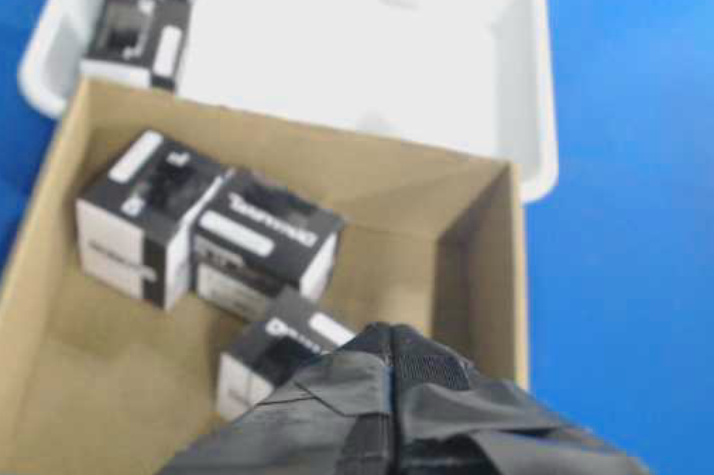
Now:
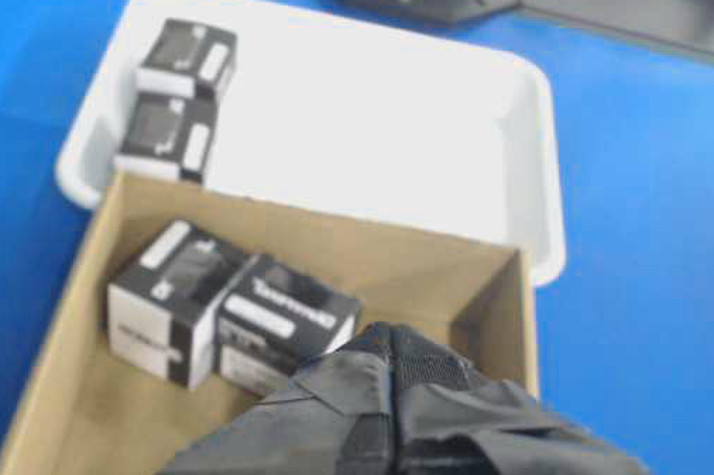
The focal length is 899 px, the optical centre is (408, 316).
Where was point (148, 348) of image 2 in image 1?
[121, 267]
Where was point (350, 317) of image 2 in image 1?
[332, 235]
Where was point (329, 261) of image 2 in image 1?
[310, 175]
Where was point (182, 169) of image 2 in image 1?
[153, 76]
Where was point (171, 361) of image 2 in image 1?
[145, 280]
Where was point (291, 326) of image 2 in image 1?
[270, 244]
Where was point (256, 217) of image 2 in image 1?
[232, 128]
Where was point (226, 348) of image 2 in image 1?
[202, 267]
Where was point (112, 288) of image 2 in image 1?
[80, 204]
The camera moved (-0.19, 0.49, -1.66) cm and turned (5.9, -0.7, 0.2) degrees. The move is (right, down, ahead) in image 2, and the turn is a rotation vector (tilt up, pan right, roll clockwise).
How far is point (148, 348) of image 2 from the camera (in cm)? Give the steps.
Match in image 1: (121, 267)
Lens distortion: small
Without the rotation = (121, 267) rotated by (-5.9, 0.7, -0.2) degrees = (133, 361)
Disparity in x = 133 - 148 = -15 px
Pixels from centre = 133 - 408 = -275 px
Depth = (focal length * move right - pixels from centre * move ahead) / disparity = (899 * (-0.19) - (-275) * (-1.66)) / (-15) = (-170.81 - 456.5) / (-15) = -627.31 / (-15) = 41.8 cm
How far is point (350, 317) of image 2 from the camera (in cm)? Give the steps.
Match in image 1: (332, 235)
Lens distortion: small
Without the rotation = (332, 235) rotated by (-5.9, 0.7, -0.2) degrees = (343, 328)
Disparity in y = 328 - 317 = 11 px
Pixels from centre = 328 - 316 = 12 px
Depth = (focal length * move down - pixels from centre * move ahead) / disparity = (899 * 0.49 - 12 * (-1.66)) / 11 = (440.51 - (-19.92)) / 11 = 460.43 / 11 = 41.9 cm
